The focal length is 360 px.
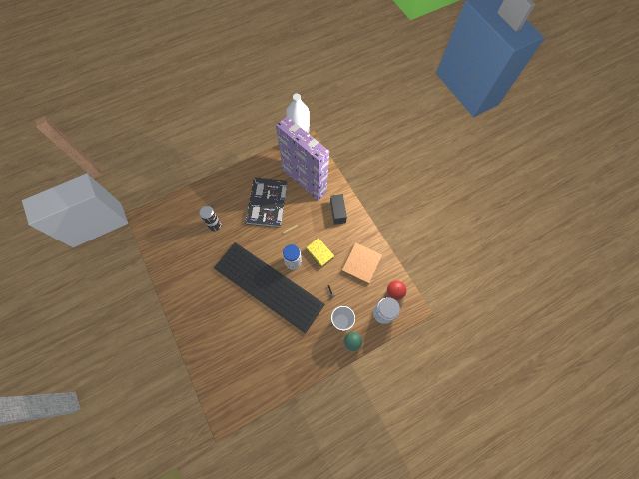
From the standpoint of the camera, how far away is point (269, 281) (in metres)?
1.355

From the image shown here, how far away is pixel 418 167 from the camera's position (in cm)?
250.6

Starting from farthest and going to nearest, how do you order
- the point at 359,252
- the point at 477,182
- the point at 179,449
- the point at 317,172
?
the point at 477,182 → the point at 179,449 → the point at 359,252 → the point at 317,172

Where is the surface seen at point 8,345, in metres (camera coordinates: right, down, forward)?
(-1.785, 0.610, 2.048)

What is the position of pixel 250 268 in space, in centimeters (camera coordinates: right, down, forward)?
(-26.7, 11.3, 137.2)

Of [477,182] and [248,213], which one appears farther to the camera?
[477,182]

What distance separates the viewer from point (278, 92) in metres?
2.723

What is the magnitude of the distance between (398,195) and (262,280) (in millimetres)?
1390

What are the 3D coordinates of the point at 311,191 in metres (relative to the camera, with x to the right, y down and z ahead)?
(-0.035, -0.201, 1.478)

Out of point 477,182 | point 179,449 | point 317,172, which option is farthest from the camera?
point 477,182

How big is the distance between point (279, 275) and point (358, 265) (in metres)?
0.310

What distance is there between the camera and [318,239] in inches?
55.31

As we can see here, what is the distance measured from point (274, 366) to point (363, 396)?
0.925 m

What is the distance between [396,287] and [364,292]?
0.127m

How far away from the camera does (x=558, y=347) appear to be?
208.7 cm

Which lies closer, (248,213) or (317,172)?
(317,172)

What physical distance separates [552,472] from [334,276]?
165.0cm

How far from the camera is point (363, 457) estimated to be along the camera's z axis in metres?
1.876

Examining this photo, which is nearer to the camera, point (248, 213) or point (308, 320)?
point (308, 320)

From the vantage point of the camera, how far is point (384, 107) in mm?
2687

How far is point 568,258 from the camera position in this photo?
7.485ft

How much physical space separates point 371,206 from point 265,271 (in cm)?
122.0

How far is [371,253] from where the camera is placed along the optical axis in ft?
4.583
